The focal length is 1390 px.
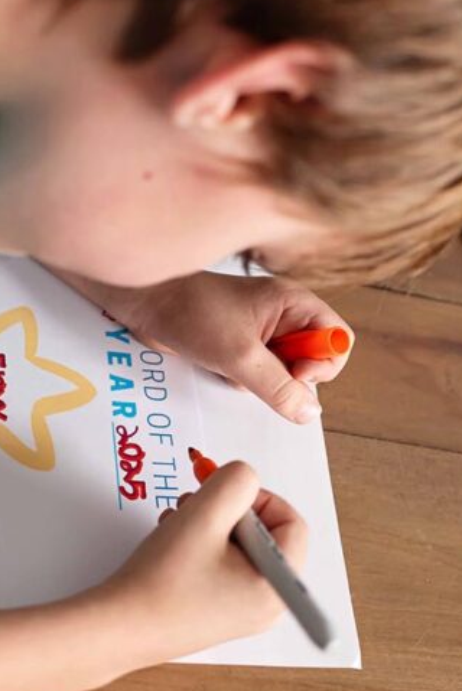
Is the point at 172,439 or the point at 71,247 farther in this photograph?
the point at 172,439

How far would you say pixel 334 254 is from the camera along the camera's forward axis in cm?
63

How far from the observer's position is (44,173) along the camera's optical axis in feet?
1.80

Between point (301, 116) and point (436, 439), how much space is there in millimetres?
336

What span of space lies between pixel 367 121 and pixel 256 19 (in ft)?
0.19

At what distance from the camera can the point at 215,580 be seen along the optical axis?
0.64 m

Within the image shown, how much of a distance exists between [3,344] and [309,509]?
0.60 ft

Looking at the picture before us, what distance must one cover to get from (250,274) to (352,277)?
0.17 m

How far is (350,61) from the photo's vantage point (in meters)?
0.49

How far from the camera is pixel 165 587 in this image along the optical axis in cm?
63

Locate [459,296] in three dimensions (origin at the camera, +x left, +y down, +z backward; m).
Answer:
(-0.14, -0.03, -0.88)

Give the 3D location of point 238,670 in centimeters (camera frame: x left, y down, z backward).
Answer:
(0, 15, -67)

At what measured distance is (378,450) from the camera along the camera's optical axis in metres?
0.79

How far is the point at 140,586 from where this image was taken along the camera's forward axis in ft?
2.06

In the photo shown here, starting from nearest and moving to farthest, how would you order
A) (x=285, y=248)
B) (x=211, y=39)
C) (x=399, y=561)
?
1. (x=211, y=39)
2. (x=285, y=248)
3. (x=399, y=561)

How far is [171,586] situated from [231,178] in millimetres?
194

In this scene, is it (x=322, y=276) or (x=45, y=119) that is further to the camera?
(x=322, y=276)

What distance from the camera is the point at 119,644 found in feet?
2.02

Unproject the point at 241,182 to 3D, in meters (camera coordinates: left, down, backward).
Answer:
(0.00, -0.06, -0.55)

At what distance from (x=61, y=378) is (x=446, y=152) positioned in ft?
0.89

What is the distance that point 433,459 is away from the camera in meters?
0.80

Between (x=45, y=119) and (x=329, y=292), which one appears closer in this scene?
(x=45, y=119)

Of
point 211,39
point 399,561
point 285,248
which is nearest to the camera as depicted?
point 211,39
